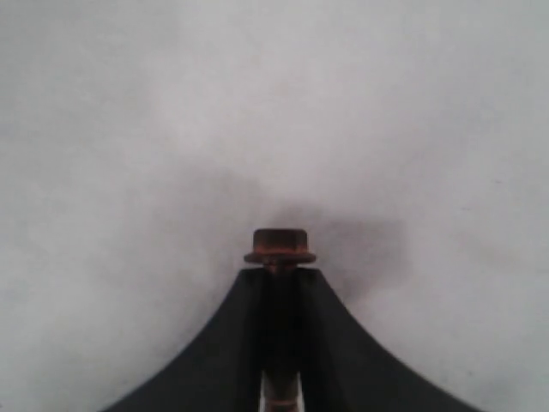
[request] Quick one: depth of the spot at [502, 384] (cm)? Reply in plain English.
[reply] 14 centimetres.
[request] Quick one: depth of the spot at [321, 127] (cm)? Reply in plain English.
[reply] 14 centimetres.
[request] Quick one: depth of the spot at [477, 390] (cm)? Reply in plain English.
[reply] 14 centimetres.
[request] Quick one: depth of the spot at [9, 174] (cm)? Reply in plain English.
[reply] 12 centimetres.
